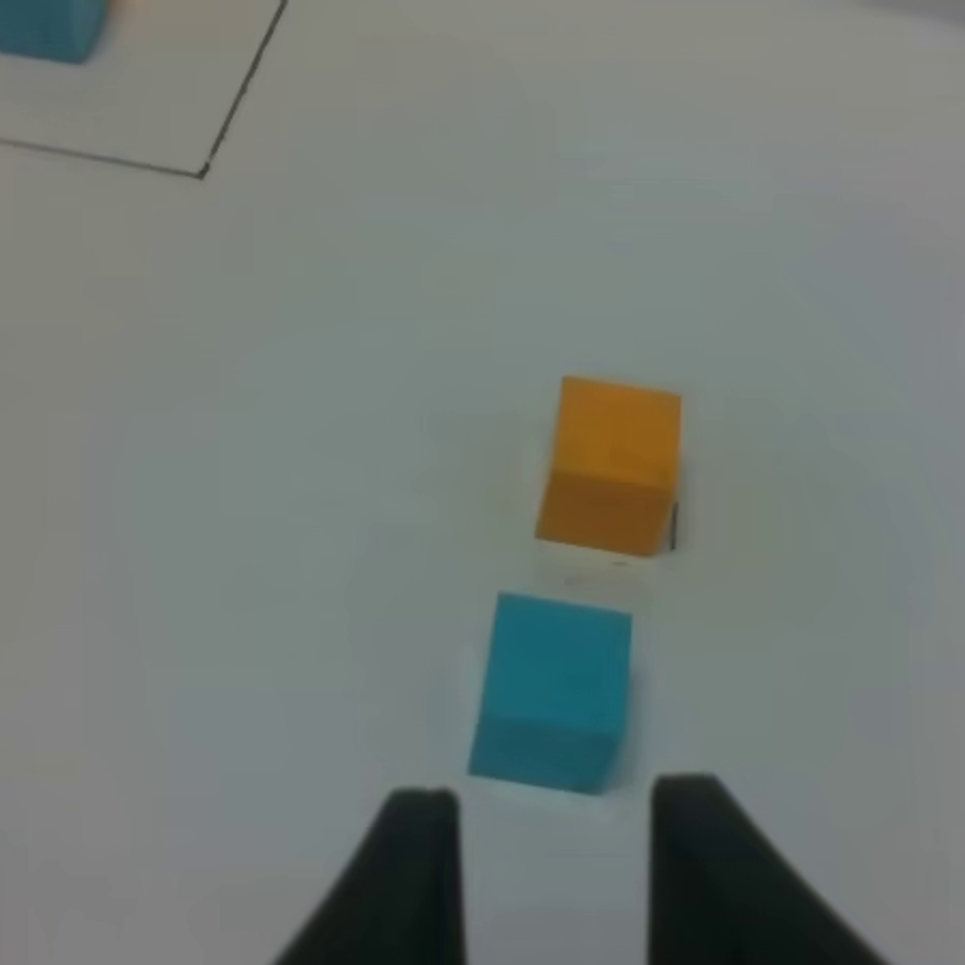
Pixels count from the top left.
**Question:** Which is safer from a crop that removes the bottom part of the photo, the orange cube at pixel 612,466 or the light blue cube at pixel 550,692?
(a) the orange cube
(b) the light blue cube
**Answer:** a

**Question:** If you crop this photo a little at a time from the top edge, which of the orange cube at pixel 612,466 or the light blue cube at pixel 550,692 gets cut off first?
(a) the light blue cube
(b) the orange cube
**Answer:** b

